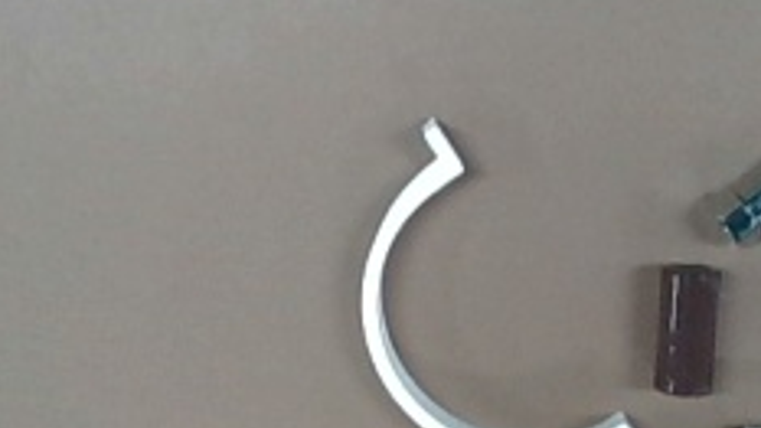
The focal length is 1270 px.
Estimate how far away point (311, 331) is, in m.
0.649
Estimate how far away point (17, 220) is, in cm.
64.8
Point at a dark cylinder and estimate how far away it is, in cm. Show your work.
Position in the image: (687, 289)
Edge pixels: (683, 394), (690, 267)
Size in the image = sqrt((690 - 683)^2 + (394 - 267)^2) = 127 px
Physical size ≈ 6.2 cm
Distance from the camera = focal length * physical size / size in the image = 1270 * 6.2 / 127 = 62.0 cm
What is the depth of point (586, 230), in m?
0.629
